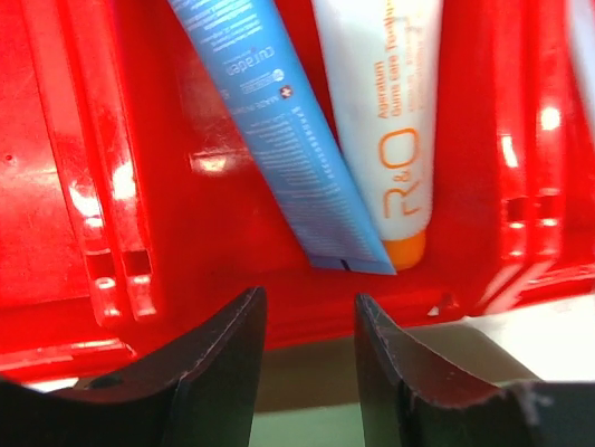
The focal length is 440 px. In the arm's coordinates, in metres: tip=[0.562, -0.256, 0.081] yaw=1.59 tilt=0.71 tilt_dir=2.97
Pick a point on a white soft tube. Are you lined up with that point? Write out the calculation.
White soft tube: pixel (377, 22)
Where the gripper would land if it went straight down: (296, 270)
Error right in the image ≈ 0.020 m
Error up in the image ≈ 0.086 m
Image right, in the arm's axes = (cos(yaw), sin(yaw)) = (cos(1.59), sin(1.59)) = (-0.019, 1.000)
Image up, in the arm's axes = (-sin(yaw), cos(yaw)) = (-1.000, -0.019)
Move = error right × image right + error up × image up = 0.020 × (-0.019, 1.000) + 0.086 × (-1.000, -0.019) = (-0.086, 0.018) m
New position = tip + move = (0.562, -0.256) + (-0.086, 0.018) = (0.476, -0.238) m
Length of the move = √((-0.086)² + 0.018²) = 0.088 m
Lined up (within 0.02 m)? 0.088 ≥ 0.02, so no
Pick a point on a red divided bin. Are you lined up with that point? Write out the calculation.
Red divided bin: pixel (125, 215)
Where the gripper would land if it went straight down: (296, 270)
Error right in the image ≈ -0.050 m
Error up in the image ≈ 0.033 m
Image right, in the arm's axes = (cos(yaw), sin(yaw)) = (cos(1.59), sin(1.59)) = (-0.019, 1.000)
Image up, in the arm's axes = (-sin(yaw), cos(yaw)) = (-1.000, -0.019)
Move = error right × image right + error up × image up = -0.050 × (-0.019, 1.000) + 0.033 × (-1.000, -0.019) = (-0.032, -0.051) m
New position = tip + move = (0.562, -0.256) + (-0.032, -0.051) = (0.530, -0.307) m
Length of the move = √((-0.032)² + (-0.051)²) = 0.060 m
Lined up (within 0.02 m)? 0.060 ≥ 0.02, so no
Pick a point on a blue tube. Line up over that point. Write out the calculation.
Blue tube: pixel (229, 16)
Where the gripper would land if it went straight down: (296, 270)
Error right in the image ≈ -0.022 m
Error up in the image ≈ 0.087 m
Image right, in the arm's axes = (cos(yaw), sin(yaw)) = (cos(1.59), sin(1.59)) = (-0.019, 1.000)
Image up, in the arm's axes = (-sin(yaw), cos(yaw)) = (-1.000, -0.019)
Move = error right × image right + error up × image up = -0.022 × (-0.019, 1.000) + 0.087 × (-1.000, -0.019) = (-0.087, -0.024) m
New position = tip + move = (0.562, -0.256) + (-0.087, -0.024) = (0.475, -0.280) m
Length of the move = √((-0.087)² + (-0.024)²) = 0.090 m
Already lined up (within 0.02 m)? 0.090 ≥ 0.02, so no
